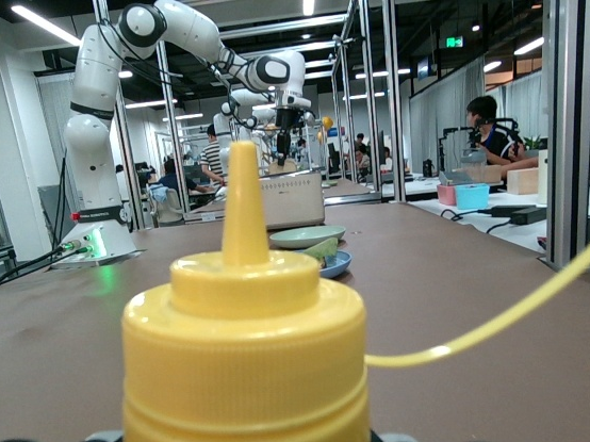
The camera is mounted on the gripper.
Distance from the claw tips to the yellow bottle at pixel (246, 383) is estimated at 0.090 metres.
